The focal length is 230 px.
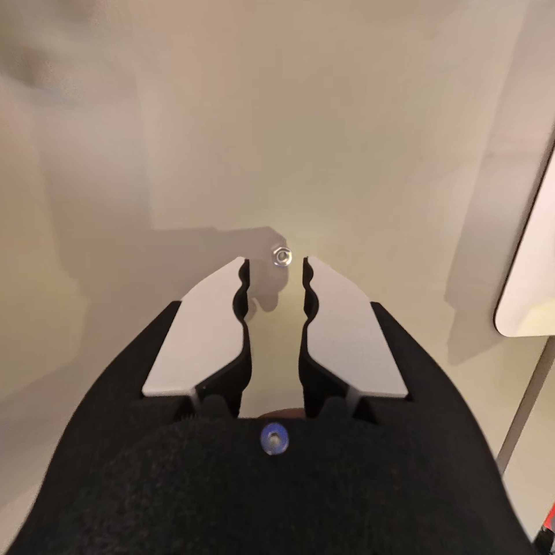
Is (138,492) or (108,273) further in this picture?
(108,273)

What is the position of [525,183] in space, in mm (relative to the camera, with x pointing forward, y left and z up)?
(197, -209, 79)

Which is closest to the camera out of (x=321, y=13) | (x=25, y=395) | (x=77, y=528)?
(x=77, y=528)

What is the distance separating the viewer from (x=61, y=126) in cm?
12.3

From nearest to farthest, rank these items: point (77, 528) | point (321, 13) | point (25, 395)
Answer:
point (77, 528) < point (321, 13) < point (25, 395)

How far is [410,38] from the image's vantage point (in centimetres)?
14.8

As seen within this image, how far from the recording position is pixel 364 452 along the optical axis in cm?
4.7

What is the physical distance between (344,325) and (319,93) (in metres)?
0.15

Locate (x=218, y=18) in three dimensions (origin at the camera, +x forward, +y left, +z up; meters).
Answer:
(0.125, 0.032, 0.139)

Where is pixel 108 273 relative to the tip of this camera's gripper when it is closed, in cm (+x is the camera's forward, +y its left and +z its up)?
(0.4, 10.6, -0.7)

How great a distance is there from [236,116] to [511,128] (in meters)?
0.21

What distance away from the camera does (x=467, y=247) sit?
0.663 feet

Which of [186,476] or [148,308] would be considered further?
[148,308]

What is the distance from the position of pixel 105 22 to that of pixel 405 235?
0.22 meters

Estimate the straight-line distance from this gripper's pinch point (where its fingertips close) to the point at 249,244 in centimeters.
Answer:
3.0

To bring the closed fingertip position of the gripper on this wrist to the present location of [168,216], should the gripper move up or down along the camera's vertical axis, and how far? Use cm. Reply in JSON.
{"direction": "up", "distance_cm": 2.9}

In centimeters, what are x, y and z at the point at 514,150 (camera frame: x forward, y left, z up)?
(18.6, -18.9, 10.1)

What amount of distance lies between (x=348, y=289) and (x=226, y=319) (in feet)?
0.17

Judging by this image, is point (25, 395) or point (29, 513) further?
point (25, 395)

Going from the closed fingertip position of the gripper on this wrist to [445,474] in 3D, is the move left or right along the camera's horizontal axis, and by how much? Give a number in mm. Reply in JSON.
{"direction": "right", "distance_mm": 34}

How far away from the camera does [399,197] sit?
17.6 cm

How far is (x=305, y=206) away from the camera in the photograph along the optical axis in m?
0.16

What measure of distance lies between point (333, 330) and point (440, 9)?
0.706 ft

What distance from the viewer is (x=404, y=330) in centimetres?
8.1

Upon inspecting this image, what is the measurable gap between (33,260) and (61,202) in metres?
0.04

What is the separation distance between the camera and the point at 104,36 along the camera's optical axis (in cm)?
11.7

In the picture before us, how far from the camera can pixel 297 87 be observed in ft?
0.47
